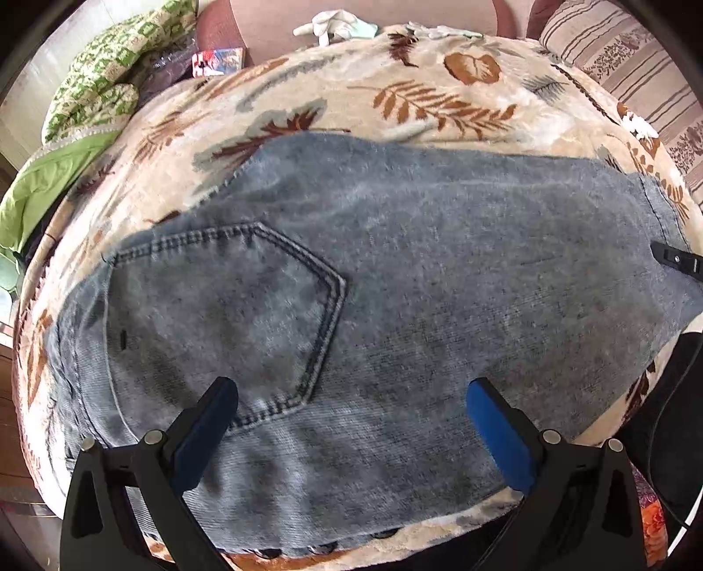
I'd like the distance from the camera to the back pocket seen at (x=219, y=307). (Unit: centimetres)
Roughly 12.0 centimetres from the viewpoint.
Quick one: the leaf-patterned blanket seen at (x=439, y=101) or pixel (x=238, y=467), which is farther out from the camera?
It would be the leaf-patterned blanket seen at (x=439, y=101).
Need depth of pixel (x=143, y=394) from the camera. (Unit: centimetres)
Maybe 9.6 centimetres.
